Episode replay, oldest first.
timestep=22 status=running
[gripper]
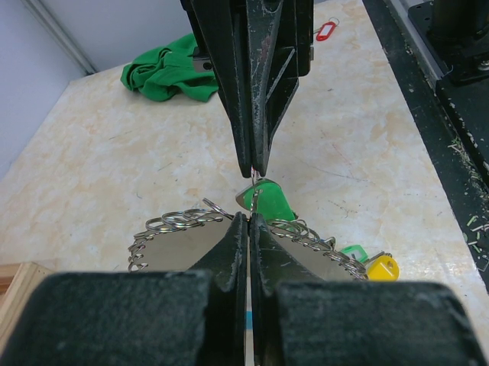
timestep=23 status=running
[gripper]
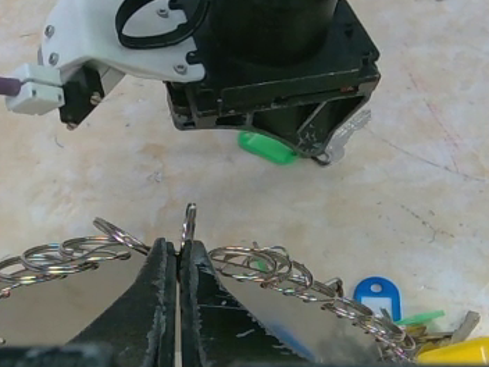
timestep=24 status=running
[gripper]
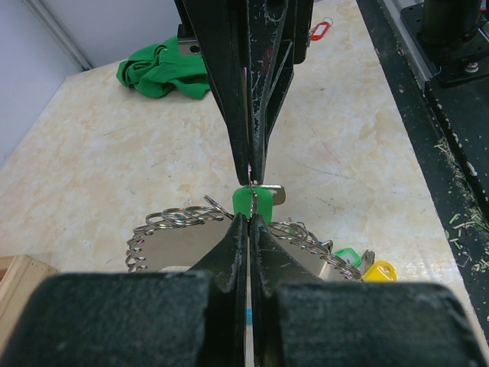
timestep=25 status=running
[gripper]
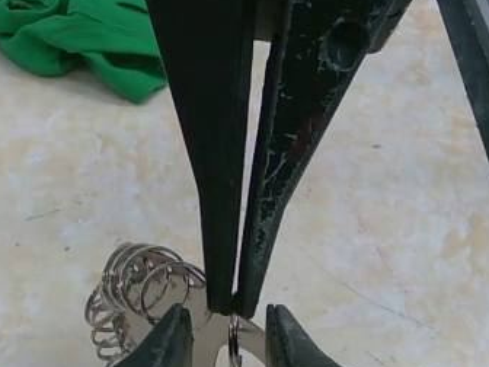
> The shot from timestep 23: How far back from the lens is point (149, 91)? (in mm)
429 mm
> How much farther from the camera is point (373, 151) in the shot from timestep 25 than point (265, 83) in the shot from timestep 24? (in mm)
325 mm
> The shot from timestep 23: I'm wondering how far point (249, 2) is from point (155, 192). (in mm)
176 mm
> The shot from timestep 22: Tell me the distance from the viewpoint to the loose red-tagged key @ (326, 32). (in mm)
514 mm
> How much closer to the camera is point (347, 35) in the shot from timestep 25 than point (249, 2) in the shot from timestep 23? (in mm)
112 mm
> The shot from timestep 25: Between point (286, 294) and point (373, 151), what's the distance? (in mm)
157 mm
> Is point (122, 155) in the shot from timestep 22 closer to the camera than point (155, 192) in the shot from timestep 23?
no
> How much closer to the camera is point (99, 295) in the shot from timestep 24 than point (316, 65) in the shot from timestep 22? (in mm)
434 mm
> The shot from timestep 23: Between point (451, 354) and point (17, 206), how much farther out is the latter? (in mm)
133 mm
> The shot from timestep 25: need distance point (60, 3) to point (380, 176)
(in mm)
320 mm
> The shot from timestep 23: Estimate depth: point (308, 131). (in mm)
314 mm
